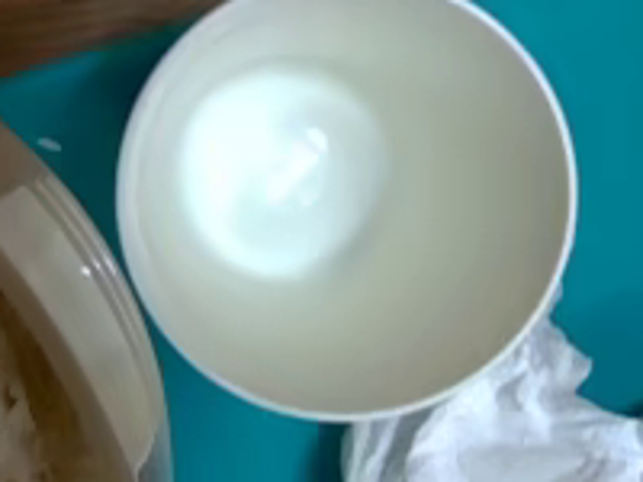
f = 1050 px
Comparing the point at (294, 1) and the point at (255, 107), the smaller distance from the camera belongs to the point at (294, 1).
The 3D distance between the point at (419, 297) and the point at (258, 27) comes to 2.6 inches.
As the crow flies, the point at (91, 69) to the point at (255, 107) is 1.6 inches.
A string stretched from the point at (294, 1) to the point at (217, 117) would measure 2.7 inches.
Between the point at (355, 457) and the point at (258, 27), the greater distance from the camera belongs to the point at (355, 457).
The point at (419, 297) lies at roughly 8.7 inches from the camera.
